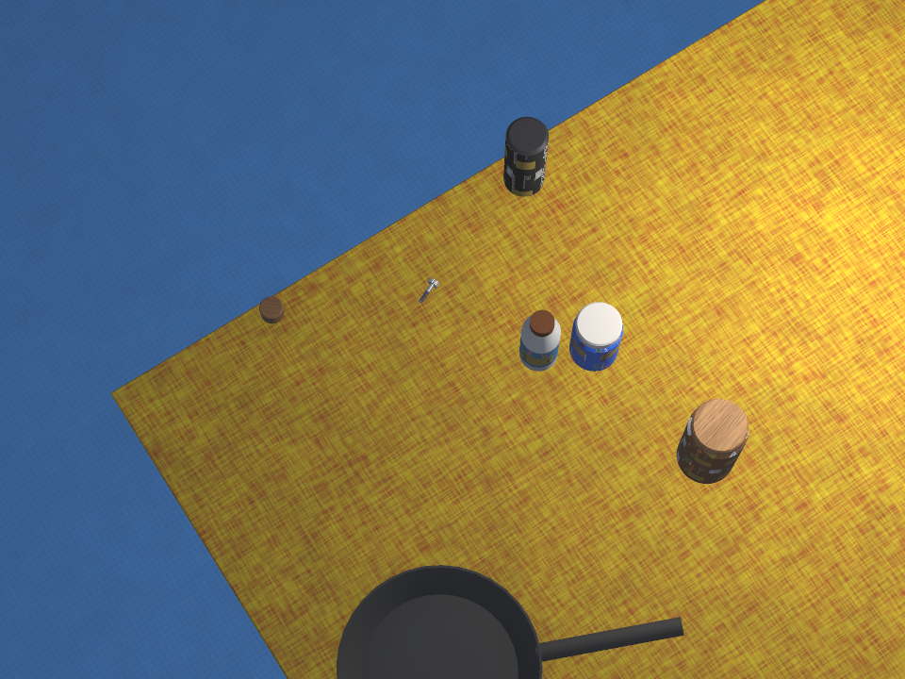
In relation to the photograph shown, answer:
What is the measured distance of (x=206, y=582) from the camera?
307.1 centimetres

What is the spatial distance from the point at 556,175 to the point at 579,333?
27.0 cm

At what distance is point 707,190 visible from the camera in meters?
2.361

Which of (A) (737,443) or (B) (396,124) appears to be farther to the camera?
(B) (396,124)

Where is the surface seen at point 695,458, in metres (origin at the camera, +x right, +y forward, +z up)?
(0.287, 2.152, -0.141)

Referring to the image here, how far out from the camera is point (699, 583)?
2193mm

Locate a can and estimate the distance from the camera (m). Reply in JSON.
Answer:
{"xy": [525, 156], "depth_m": 2.237}

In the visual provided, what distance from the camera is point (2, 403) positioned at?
3.176 meters

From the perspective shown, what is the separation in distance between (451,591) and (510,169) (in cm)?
53.4

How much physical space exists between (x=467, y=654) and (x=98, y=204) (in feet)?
4.767

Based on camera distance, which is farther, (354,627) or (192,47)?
(192,47)

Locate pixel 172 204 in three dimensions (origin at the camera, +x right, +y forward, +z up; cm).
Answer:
(-50.8, 329.9, 24.5)

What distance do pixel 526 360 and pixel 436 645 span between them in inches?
14.49

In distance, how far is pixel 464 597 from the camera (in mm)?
2182

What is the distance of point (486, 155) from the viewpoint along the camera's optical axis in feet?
10.921

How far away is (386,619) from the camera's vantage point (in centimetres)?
217.5

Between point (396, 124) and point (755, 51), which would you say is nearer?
point (755, 51)

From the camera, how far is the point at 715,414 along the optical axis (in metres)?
2.117
